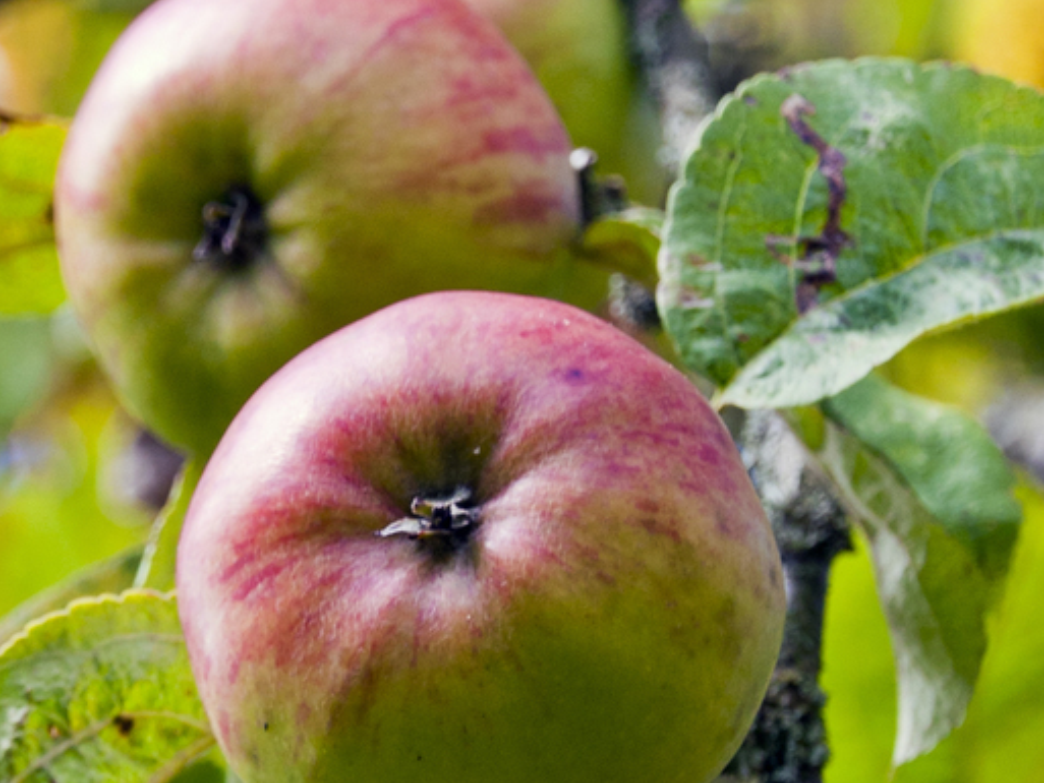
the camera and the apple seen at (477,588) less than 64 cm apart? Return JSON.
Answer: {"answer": true}
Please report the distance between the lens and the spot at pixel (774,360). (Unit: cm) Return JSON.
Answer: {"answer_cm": 42.4}
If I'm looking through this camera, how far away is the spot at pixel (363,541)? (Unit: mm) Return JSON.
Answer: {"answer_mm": 400}
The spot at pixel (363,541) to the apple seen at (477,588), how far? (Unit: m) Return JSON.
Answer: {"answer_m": 0.014}
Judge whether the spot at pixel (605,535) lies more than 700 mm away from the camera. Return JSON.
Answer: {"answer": false}
